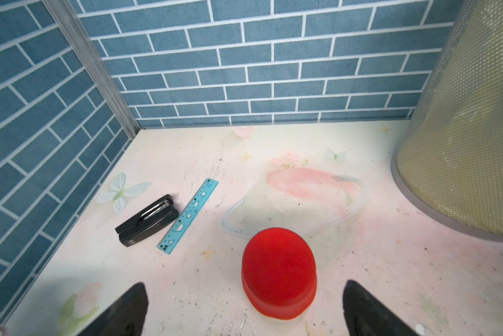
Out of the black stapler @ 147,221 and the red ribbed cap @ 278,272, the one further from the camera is the black stapler.
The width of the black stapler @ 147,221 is 4 centimeters.
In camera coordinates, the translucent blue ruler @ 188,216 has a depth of 37 centimeters.
